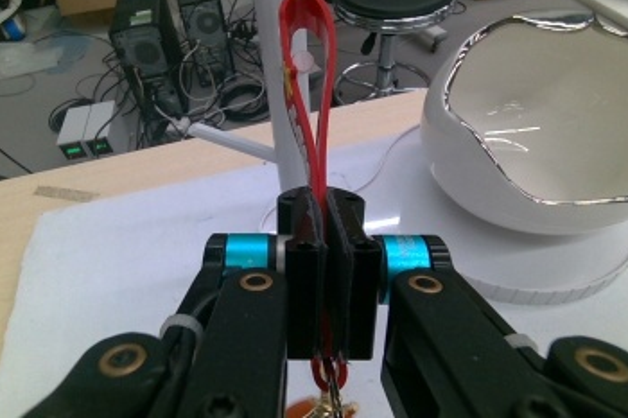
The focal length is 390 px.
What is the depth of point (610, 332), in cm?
21.5
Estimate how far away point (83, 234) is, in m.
0.30
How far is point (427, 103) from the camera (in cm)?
23.6
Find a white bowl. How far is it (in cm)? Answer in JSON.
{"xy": [540, 126], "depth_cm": 26.6}
